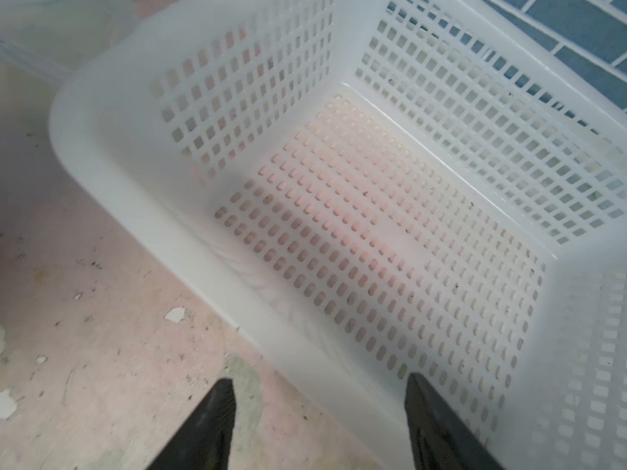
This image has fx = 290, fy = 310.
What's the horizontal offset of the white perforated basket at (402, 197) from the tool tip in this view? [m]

0.082 meters right.

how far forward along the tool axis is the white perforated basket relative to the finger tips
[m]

Around 0.187 meters to go.

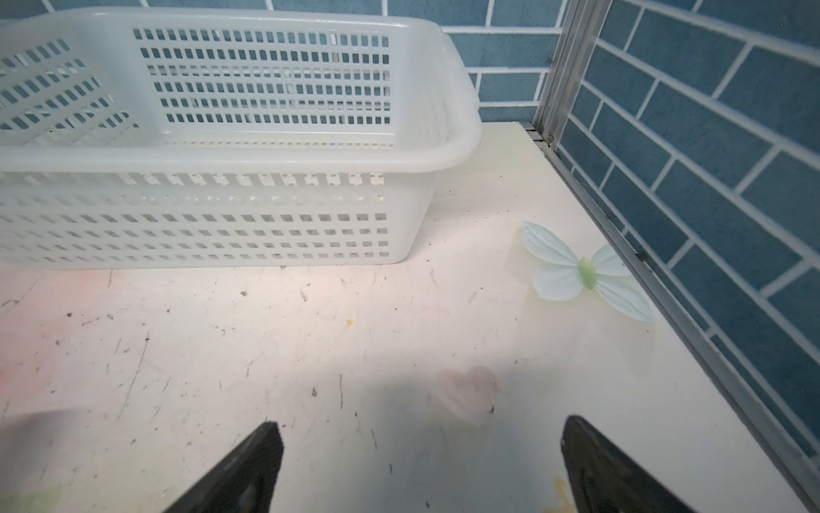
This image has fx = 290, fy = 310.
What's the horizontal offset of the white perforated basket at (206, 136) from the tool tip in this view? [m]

0.242 meters left.

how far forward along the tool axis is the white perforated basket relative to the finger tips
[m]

Around 0.307 meters to go.

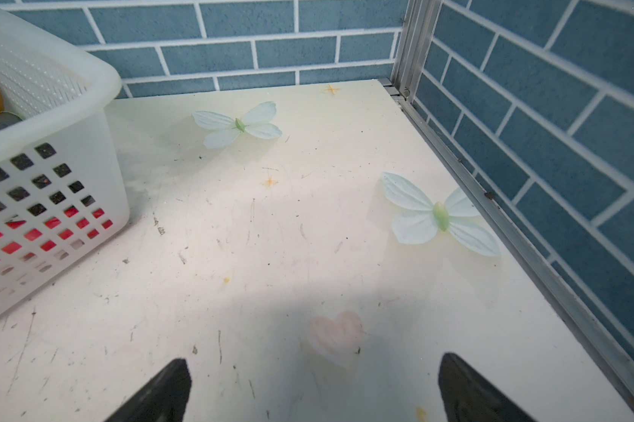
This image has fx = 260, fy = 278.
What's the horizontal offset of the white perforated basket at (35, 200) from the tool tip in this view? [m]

0.150 meters left.

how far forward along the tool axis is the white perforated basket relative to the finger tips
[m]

Around 0.072 meters to go.

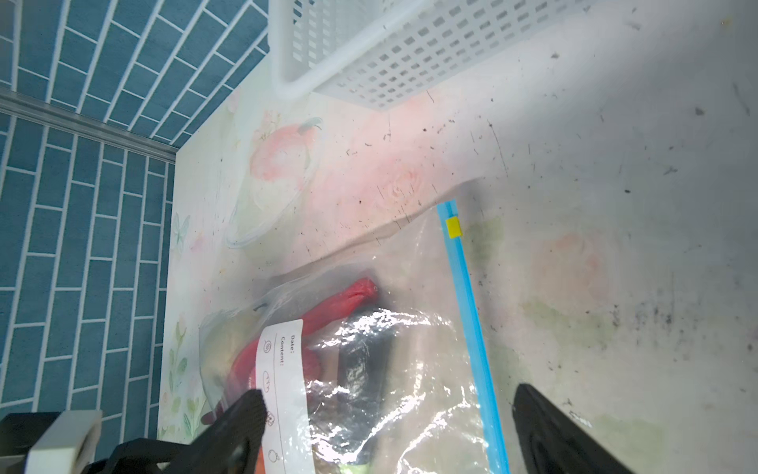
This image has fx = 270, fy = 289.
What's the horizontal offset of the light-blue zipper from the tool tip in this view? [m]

0.063 meters right.

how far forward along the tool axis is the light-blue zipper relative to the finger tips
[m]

Around 0.081 meters to go.

